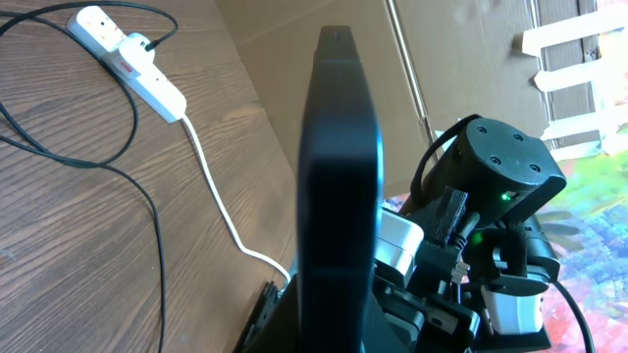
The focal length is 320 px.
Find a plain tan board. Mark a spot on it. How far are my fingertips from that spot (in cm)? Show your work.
Where the fingertips would meet: pixel (311, 289), depth ≈ 9.5 cm
Plain tan board: pixel (474, 75), depth ≈ 85.6 cm
Ahead = object depth − fingertip depth = 85.6 − 9.5 = 76.1 cm
Right of the fingertips ≈ 43.3 cm
Down from the fingertips ≈ -31.0 cm
Distance = √(ahead² + right² + down²) = √(76.1² + 43.3² + (-31.0)²) = 92.9 cm
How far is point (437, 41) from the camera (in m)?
0.839
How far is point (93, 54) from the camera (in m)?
0.476
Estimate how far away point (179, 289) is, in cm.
50.8
